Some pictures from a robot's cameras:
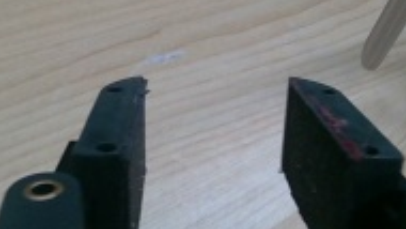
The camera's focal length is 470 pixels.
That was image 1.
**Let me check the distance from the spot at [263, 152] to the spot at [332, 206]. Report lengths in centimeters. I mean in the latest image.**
10.6cm

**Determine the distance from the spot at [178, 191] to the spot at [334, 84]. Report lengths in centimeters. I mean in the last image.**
10.0cm

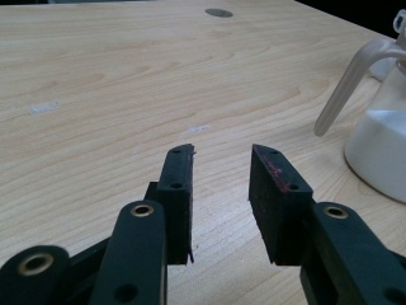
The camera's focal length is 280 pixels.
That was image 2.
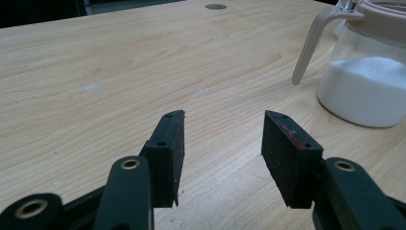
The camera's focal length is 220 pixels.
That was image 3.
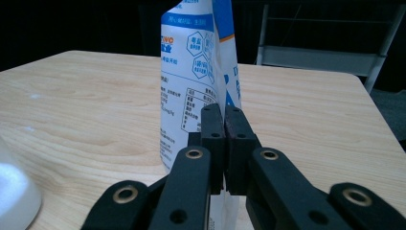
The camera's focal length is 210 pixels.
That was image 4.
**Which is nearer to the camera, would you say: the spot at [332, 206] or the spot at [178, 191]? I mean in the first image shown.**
the spot at [332, 206]

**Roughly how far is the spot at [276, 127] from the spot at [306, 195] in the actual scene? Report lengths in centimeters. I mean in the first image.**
10.6cm

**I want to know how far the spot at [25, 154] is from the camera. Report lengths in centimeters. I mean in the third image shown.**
17.0cm

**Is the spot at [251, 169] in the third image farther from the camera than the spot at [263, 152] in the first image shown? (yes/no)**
no

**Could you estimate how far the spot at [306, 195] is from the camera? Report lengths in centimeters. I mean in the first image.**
9.5cm

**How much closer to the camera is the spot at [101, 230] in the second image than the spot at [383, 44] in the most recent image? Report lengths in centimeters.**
108.5cm

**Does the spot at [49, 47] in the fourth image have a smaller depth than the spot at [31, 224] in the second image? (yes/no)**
no

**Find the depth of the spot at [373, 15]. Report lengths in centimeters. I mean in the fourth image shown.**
122.4cm

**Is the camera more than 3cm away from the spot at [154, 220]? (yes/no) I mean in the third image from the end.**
yes

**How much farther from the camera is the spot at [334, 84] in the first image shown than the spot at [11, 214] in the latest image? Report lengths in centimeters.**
6.8cm

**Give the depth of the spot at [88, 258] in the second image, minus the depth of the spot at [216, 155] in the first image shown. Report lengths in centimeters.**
-12.1cm

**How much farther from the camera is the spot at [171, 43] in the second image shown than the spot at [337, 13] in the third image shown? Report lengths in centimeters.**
18.3cm

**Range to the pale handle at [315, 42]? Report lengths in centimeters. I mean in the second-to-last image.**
18.6cm

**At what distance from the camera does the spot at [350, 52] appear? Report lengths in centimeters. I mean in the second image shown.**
41.1cm

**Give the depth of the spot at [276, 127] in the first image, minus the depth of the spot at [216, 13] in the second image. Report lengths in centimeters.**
-27.2cm

